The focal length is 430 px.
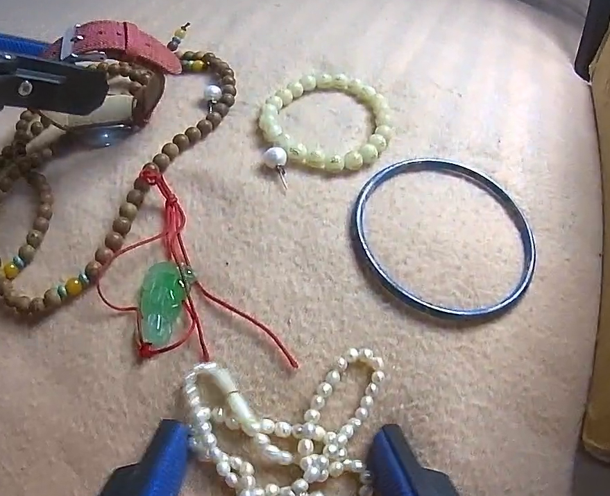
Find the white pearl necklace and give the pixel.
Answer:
(293, 447)

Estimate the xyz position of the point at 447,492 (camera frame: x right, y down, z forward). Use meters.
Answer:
(0.033, 0.052, 0.080)

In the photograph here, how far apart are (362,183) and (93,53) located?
0.370ft

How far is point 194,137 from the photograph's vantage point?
0.171m

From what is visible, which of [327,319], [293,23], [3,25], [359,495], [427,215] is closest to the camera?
[359,495]

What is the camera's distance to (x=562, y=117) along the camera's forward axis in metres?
0.198

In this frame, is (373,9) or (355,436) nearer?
(355,436)

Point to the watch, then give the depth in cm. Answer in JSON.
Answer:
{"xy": [119, 40], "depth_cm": 13.6}

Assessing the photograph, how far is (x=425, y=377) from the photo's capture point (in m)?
0.124

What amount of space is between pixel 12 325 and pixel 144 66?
11.0 centimetres

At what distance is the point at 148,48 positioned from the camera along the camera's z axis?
0.148 metres

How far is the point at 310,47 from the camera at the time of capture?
0.213m

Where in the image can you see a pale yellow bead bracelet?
[327, 124]

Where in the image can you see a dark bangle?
(445, 242)

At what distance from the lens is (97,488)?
4.02 inches

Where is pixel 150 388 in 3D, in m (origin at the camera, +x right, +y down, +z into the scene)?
(-0.047, 0.042, 0.119)

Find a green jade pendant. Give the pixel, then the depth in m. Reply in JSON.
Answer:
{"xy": [161, 301], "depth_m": 0.133}

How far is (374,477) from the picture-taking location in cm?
10.4

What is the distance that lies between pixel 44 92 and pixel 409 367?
0.150m

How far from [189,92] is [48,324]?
123 millimetres

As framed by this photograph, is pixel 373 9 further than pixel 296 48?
Yes

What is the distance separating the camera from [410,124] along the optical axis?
18.3 cm
